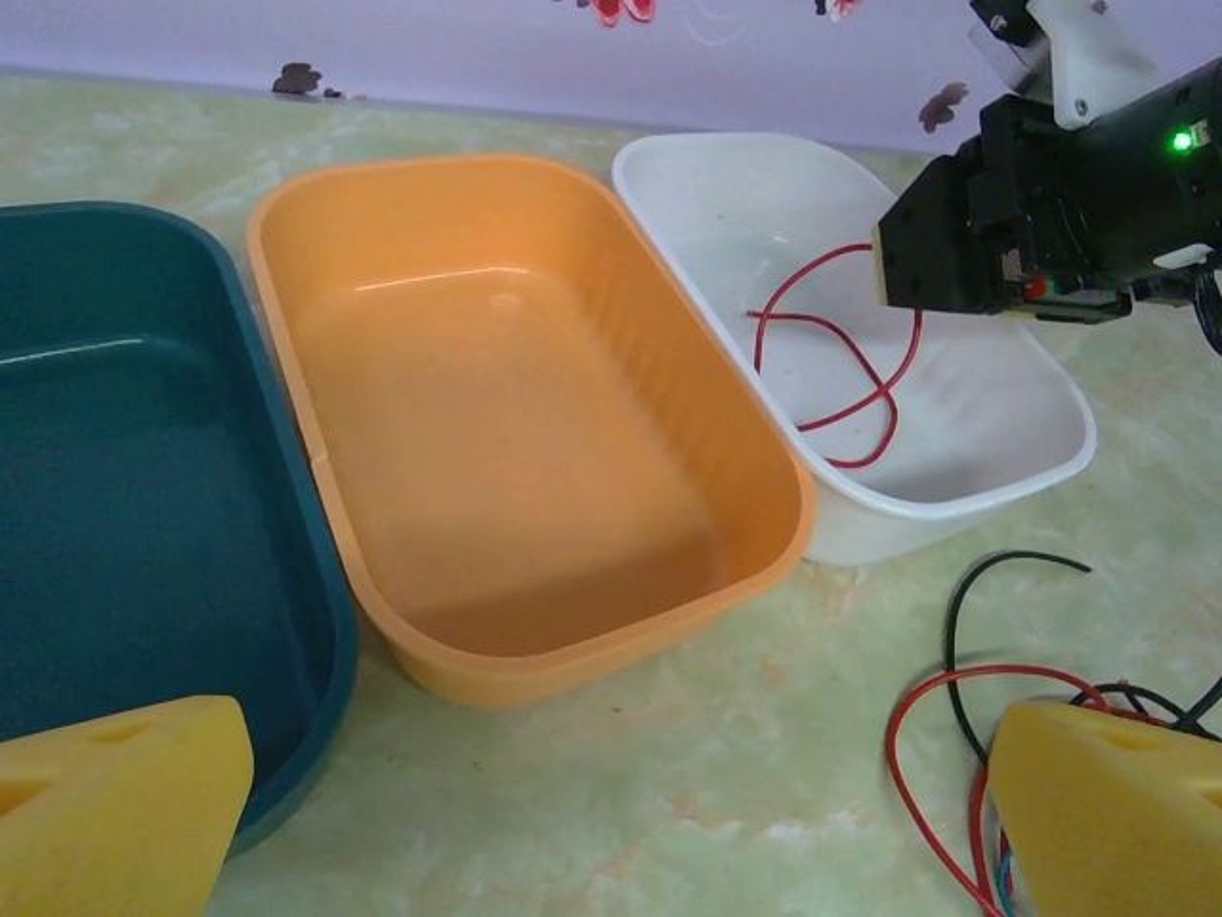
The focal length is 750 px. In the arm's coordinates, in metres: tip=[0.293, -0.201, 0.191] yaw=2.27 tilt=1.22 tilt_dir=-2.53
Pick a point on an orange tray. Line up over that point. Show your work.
Orange tray: at (558, 482)
Spot straight below the gripper: (491, 914)
Error right in the image: about 0.009 m
Error up in the image: about 0.161 m
Image right, in the arm's axes = (cos(yaw), sin(yaw)) = (cos(2.27), sin(2.27)) = (-0.644, 0.765)
Image up, in the arm's axes = (-sin(yaw), cos(yaw)) = (-0.765, -0.644)
Move = error right * image right + error up * image up = 0.009 * (-0.644, 0.765) + 0.161 * (-0.765, -0.644) = (-0.129, -0.097) m
Target = tip + move = (0.293, -0.201) + (-0.129, -0.097) = (0.164, -0.298) m
Length of the move = sqrt((-0.129)^2 + (-0.097)^2) = 0.161 m
Lined up before moving (within 0.02 m)? 0.161 >= 0.02, so no
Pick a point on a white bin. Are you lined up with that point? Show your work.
White bin: at (736, 209)
Spot straight below the gripper: (491, 914)
Error right in the image: about 0.098 m
Error up in the image: about 0.357 m
Image right, in the arm's axes = (cos(yaw), sin(yaw)) = (cos(2.27), sin(2.27)) = (-0.644, 0.765)
Image up, in the arm's axes = (-sin(yaw), cos(yaw)) = (-0.765, -0.644)
Move = error right * image right + error up * image up = 0.098 * (-0.644, 0.765) + 0.357 * (-0.765, -0.644) = (-0.336, -0.155) m
Target = tip + move = (0.293, -0.201) + (-0.336, -0.155) = (-0.043, -0.356) m
Length of the move = sqrt((-0.336)^2 + (-0.155)^2) = 0.370 m
Lined up (within 0.02 m)? 0.370 >= 0.02, so no
